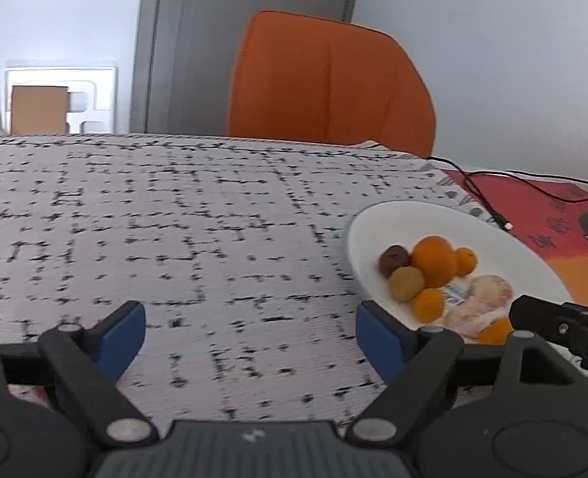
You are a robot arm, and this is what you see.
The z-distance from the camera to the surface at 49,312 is 22 cm.
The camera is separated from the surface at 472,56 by 106 cm.
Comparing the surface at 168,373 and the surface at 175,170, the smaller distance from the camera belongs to the surface at 168,373.
